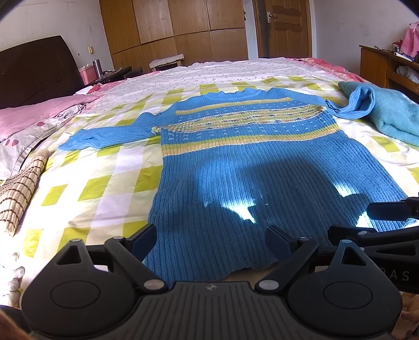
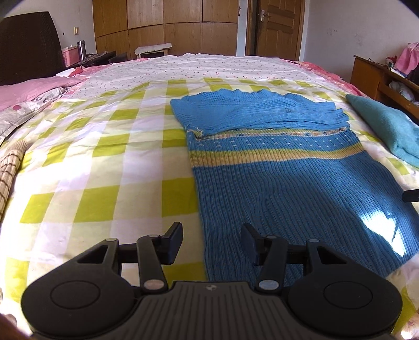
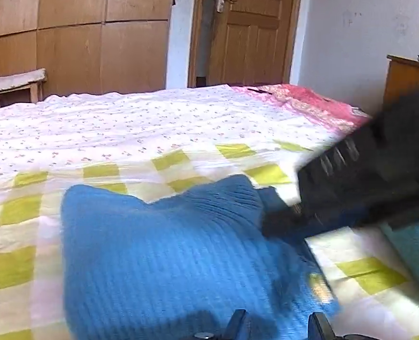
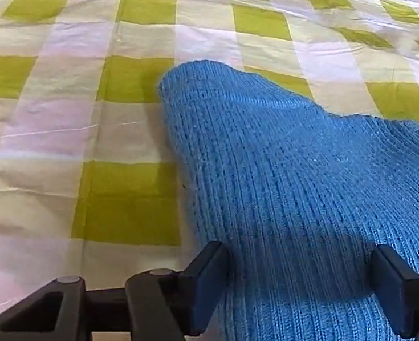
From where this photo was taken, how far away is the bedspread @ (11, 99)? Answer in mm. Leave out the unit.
270
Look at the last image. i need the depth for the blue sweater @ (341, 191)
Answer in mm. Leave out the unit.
181
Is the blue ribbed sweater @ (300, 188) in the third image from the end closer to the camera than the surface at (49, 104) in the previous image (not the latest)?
yes
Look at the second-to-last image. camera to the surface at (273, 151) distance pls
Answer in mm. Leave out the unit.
586
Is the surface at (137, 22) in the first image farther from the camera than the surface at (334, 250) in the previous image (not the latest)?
yes
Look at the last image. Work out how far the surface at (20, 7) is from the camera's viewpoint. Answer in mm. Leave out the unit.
361
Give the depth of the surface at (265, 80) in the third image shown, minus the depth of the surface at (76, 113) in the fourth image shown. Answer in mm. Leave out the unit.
2804
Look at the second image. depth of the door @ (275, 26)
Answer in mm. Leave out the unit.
2018
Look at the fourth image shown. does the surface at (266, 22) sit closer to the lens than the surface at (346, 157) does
no
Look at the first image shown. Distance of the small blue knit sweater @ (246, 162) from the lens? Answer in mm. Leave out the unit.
269
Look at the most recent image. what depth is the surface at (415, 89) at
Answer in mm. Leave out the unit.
351
